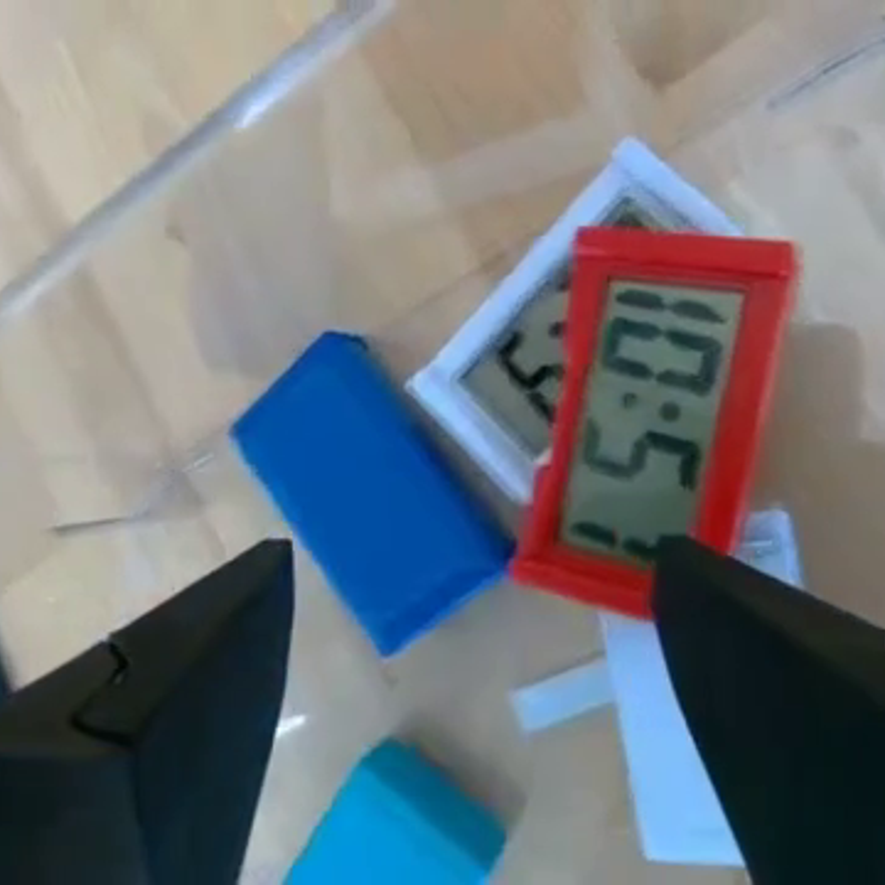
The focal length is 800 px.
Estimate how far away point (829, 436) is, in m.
0.151
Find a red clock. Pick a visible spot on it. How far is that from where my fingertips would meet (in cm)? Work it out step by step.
Where the fingertips would meet: at (484, 575), depth: about 10.9 cm
Red clock: at (682, 296), depth: about 12.7 cm
Forward = object depth - fingertip depth = 12.7 - 10.9 = 1.8 cm
Right of the fingertips: about 3.3 cm
Down from the fingertips: about -4.1 cm
Straight-line distance = sqrt(forward^2 + right^2 + down^2) = sqrt(1.8^2 + 3.3^2 + (-4.1)^2) = 5.6 cm
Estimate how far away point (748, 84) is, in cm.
15.3
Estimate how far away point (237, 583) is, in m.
0.089
